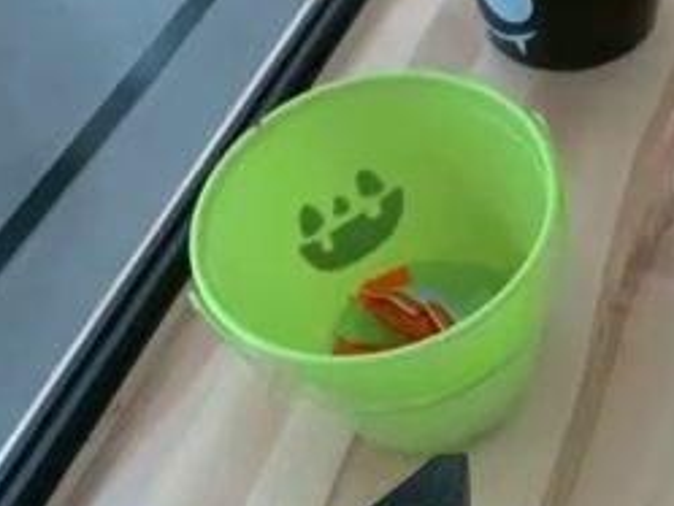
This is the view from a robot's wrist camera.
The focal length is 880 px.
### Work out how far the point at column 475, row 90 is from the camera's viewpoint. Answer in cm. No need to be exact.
It's about 37 cm away.

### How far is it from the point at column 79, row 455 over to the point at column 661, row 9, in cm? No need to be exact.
My estimate is 42 cm.

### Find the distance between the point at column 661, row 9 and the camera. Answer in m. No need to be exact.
I'd say 0.54 m.

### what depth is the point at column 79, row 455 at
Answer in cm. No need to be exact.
The depth is 46 cm.

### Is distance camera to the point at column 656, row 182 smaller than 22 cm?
no

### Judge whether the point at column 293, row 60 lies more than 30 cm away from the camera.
yes

